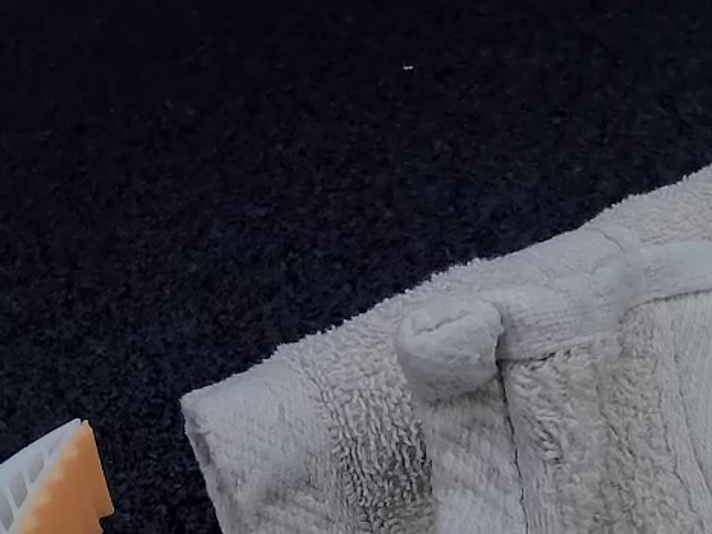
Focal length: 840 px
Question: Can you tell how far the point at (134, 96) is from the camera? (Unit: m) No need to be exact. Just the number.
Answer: 0.21

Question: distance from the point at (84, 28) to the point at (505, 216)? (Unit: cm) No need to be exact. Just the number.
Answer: 14

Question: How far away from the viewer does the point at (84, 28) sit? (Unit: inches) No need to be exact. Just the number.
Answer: 9

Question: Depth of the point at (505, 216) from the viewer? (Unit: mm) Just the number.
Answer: 188

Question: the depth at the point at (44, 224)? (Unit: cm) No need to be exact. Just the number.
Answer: 19

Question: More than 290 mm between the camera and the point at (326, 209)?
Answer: No

